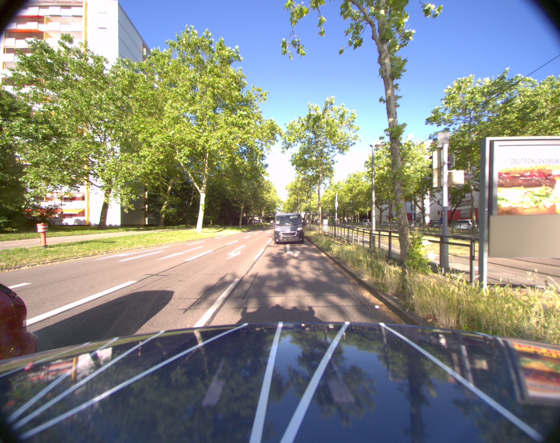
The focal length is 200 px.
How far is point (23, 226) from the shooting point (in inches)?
579

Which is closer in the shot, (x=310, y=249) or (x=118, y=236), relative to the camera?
(x=310, y=249)

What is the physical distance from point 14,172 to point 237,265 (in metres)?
19.0

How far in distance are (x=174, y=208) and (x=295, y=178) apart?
77.6 feet

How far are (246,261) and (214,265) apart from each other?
1383 mm

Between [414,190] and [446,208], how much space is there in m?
2.21

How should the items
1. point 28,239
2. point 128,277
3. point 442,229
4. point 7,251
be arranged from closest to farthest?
point 442,229, point 128,277, point 7,251, point 28,239

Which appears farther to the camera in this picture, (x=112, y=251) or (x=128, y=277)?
(x=112, y=251)

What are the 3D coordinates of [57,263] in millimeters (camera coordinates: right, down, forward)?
(-9668, 1716, 8499)

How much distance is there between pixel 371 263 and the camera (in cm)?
582

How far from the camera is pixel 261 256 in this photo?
9.84 metres

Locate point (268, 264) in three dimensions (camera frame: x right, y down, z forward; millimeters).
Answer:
(-522, 1624, 7950)

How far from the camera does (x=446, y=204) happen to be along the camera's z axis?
5419mm

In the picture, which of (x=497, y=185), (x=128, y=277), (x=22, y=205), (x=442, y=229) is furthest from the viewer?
(x=22, y=205)

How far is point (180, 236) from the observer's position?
753 inches

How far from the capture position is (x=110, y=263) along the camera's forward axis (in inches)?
351

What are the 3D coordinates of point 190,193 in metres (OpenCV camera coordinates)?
(-18.45, -6.17, 40.23)

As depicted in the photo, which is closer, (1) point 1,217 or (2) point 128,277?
(2) point 128,277

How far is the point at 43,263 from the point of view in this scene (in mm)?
8241

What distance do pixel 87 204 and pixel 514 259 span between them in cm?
4852

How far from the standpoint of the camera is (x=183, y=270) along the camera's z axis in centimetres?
732

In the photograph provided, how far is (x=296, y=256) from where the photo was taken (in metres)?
9.39

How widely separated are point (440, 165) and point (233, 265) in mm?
7660
